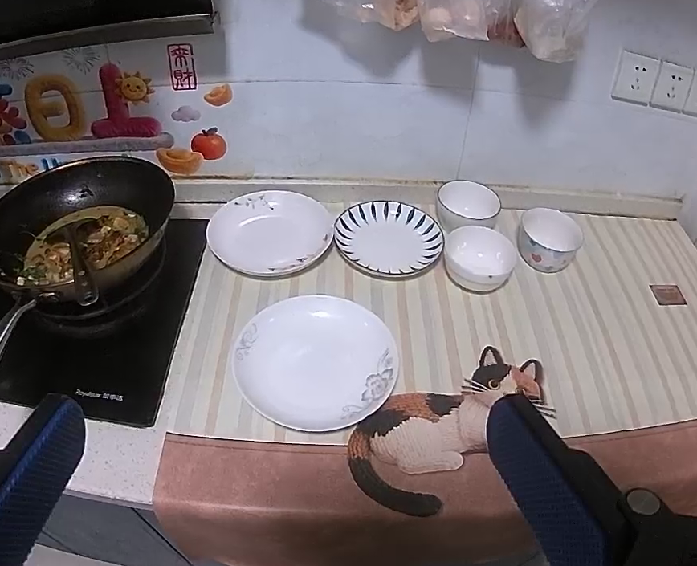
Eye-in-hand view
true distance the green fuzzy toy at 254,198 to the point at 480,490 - No green fuzzy toy visible.
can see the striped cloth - 1.
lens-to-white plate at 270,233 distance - 82.6 cm.
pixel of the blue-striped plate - 389,239
